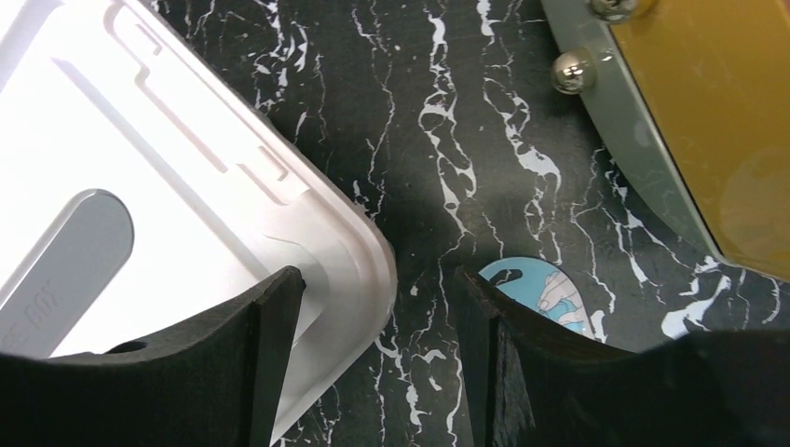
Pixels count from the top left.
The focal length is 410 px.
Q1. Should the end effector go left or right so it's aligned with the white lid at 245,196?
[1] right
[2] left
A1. [2] left

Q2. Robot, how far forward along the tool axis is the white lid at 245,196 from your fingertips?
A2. 2.5 centimeters.

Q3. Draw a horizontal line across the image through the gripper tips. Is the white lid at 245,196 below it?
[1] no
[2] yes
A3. [1] no

